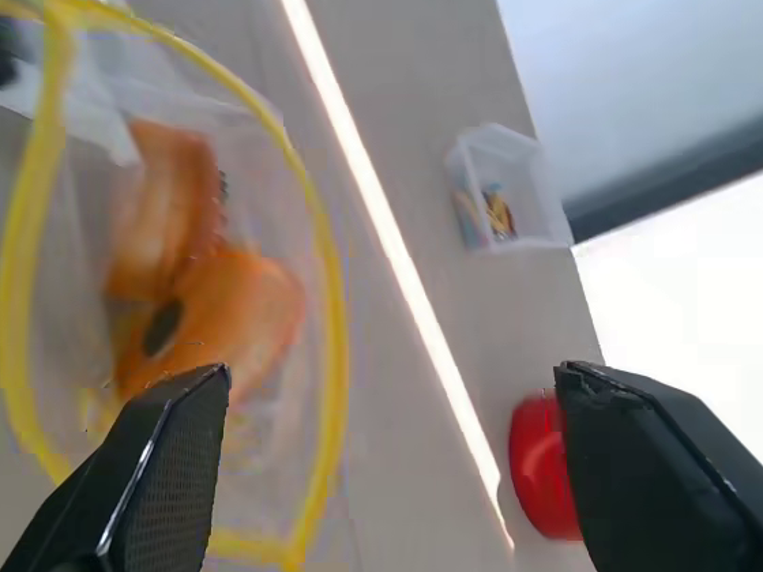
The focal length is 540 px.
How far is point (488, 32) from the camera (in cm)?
60.2
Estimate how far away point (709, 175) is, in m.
0.755
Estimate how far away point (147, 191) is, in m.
0.222
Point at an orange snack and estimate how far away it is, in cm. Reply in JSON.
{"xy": [175, 219], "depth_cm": 22.1}
